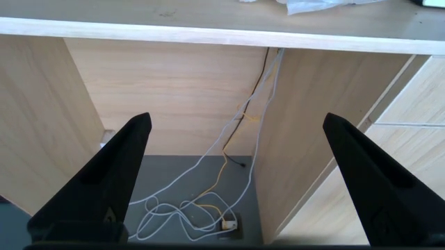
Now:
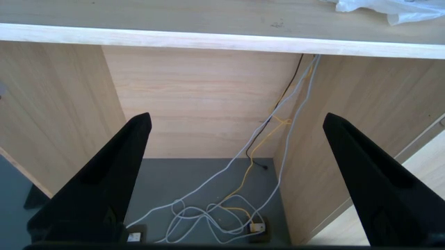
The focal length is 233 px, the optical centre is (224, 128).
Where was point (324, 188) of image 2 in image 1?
[286, 185]
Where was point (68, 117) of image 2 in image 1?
[18, 109]
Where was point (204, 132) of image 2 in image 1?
[178, 129]
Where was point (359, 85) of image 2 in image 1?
[313, 81]
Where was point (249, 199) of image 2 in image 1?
[223, 197]
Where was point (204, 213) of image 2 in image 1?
[177, 210]
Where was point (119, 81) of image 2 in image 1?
[88, 76]
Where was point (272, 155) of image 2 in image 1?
[250, 152]
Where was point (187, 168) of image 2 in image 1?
[164, 165]
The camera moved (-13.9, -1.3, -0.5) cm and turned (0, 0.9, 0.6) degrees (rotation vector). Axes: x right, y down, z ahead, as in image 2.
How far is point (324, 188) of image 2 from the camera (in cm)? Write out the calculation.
Same point in image 1: (286, 185)
Lens distortion: small
With the camera's turn undone = (286, 185) rotated by (0, -0.9, -0.6) degrees = (283, 184)
Shift in x = 283 − 324 = -41 px
Pixels from centre = 283 − 224 = 59 px
Depth = (focal length × move right − pixels from centre × move ahead) / shift = (233 × (-13.9) − 59 × (-0.5)) / (-41) = (-3238.7 − (-29.5)) / (-41) = -3209.2 / (-41) = 78.3 cm
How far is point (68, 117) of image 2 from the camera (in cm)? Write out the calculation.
Same point in image 1: (18, 109)
Lens distortion: small
With the camera's turn undone = (18, 109) rotated by (0, -0.9, -0.6) degrees = (11, 111)
Shift in x = 11 − 68 = -57 px
Pixels from centre = 11 − 224 = -213 px
Depth = (focal length × move right − pixels from centre × move ahead) / shift = (233 × (-13.9) − (-213) × (-0.5)) / (-57) = (-3238.7 − 106.5) / (-57) = -3345.2 / (-57) = 58.7 cm
